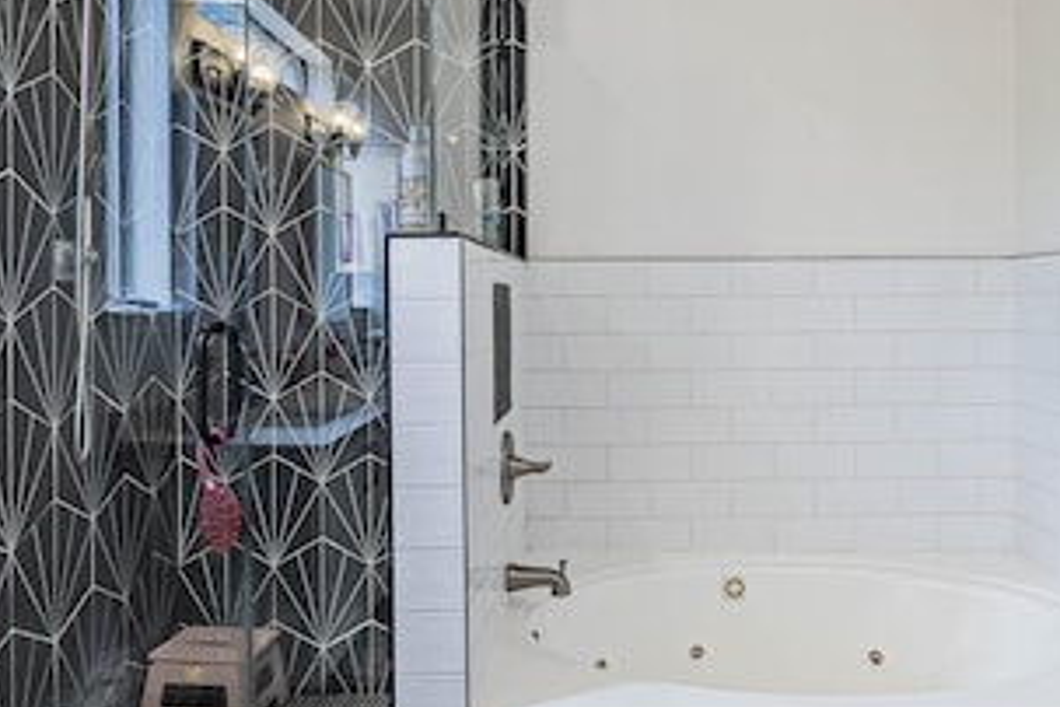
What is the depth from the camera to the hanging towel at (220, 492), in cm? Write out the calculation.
Opposite edges: (209, 444), (213, 551)
True size across the view ≈ 20.7 cm
Size in pixels = √((213 - 209)² + (551 - 444)²) = 107 px
Focal length ≈ 1050 px
Depth = focal length · true size / size in pixels = 1050 · 20.7 / 107 = 203.1 cm
